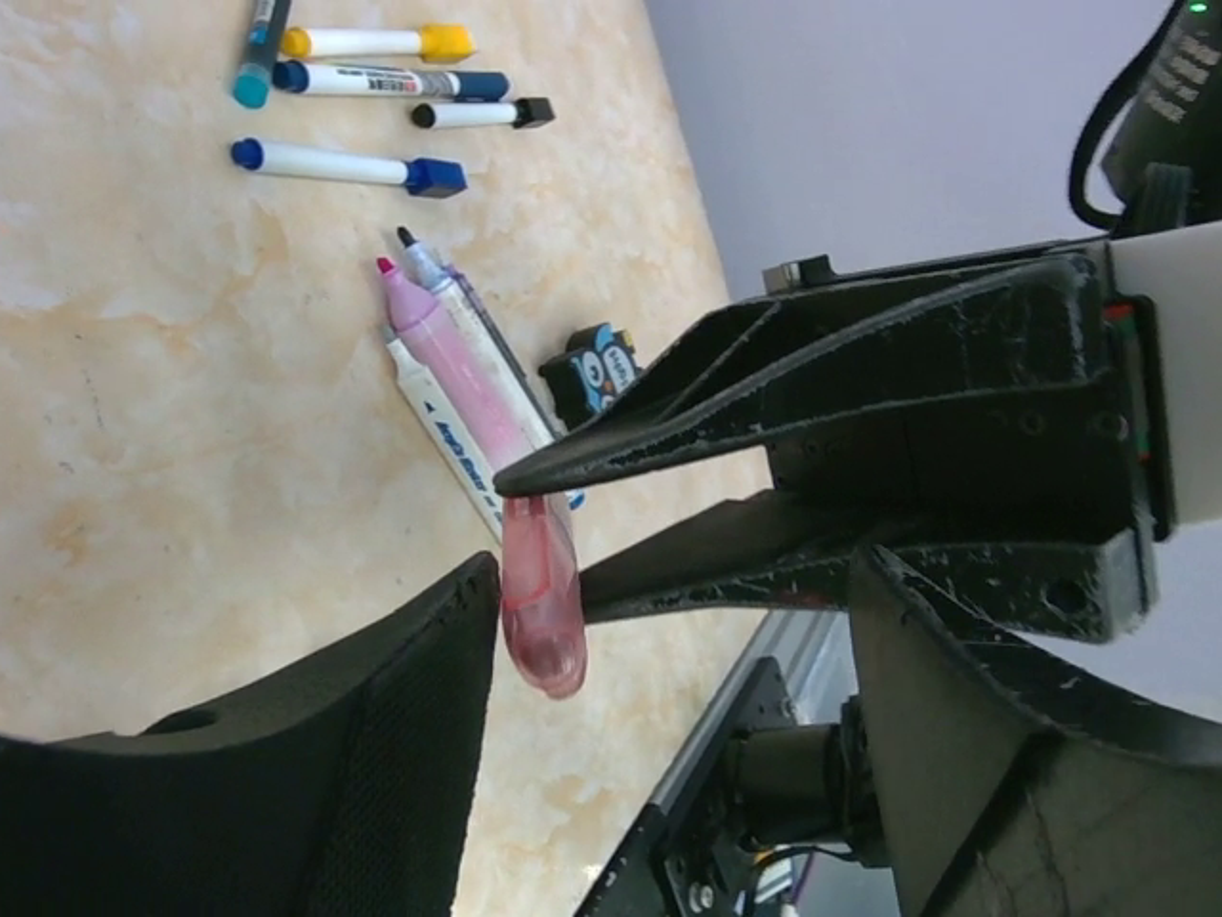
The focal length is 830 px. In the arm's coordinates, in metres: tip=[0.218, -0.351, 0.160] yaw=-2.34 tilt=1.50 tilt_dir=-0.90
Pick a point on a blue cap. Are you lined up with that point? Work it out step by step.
Blue cap: pixel (484, 85)
Spot straight below the gripper: (679, 565)
Error right in the image ≈ 0.041 m, ignoring height (the point only appears left of the landing spot because of the viewpoint)
Error up in the image ≈ 0.283 m
Image right, in the arm's axes = (cos(yaw), sin(yaw)) = (cos(-2.34), sin(-2.34)) = (-0.696, -0.718)
Image up, in the arm's axes = (-sin(yaw), cos(yaw)) = (0.718, -0.696)
Move = error right * image right + error up * image up = 0.041 * (-0.696, -0.718) + 0.283 * (0.718, -0.696) = (0.175, -0.226) m
Target = tip + move = (0.218, -0.351) + (0.175, -0.226) = (0.393, -0.577) m
Length of the move = sqrt(0.175^2 + (-0.226)^2) = 0.286 m
Lined up (within 0.02 m)? 0.286 >= 0.02, so no
